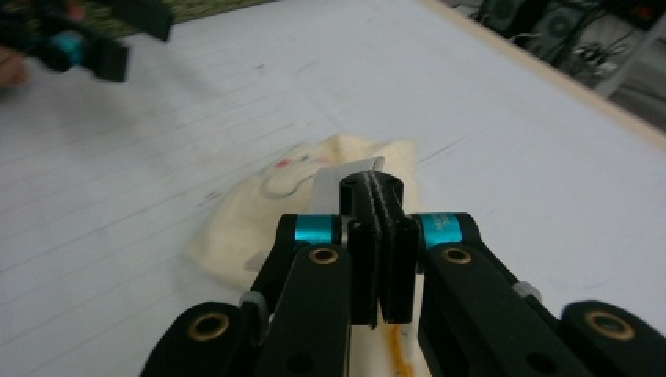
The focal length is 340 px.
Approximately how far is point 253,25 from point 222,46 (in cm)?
5.0

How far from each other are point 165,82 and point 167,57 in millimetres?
38

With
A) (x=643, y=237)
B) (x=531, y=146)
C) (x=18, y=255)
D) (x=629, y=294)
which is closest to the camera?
(x=18, y=255)

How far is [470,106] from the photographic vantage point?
0.31m

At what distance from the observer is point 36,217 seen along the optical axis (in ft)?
0.64

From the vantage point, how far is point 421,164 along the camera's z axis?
256 millimetres

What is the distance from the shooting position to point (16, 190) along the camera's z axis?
0.20m

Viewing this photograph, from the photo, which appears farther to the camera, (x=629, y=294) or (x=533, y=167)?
(x=533, y=167)

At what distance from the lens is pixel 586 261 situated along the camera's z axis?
21.9 cm

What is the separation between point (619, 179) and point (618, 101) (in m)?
1.71

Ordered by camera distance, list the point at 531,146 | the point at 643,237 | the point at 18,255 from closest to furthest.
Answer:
the point at 18,255, the point at 643,237, the point at 531,146

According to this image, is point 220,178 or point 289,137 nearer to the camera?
point 220,178

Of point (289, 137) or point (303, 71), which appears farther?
point (303, 71)

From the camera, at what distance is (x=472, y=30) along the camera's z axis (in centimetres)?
41.0

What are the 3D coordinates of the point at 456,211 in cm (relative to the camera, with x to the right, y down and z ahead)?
(8.5, 1.6, 23.4)

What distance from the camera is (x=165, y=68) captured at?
294 mm

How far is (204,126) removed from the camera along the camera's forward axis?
0.26 meters

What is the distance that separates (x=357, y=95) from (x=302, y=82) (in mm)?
50

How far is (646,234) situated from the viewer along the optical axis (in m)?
0.24

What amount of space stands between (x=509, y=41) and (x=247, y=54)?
150.4 cm

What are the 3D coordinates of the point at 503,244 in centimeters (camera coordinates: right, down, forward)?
(11.1, 3.6, 22.0)

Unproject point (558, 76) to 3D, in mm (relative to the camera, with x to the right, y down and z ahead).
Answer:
(258, -128, 388)

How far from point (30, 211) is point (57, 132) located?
0.218ft
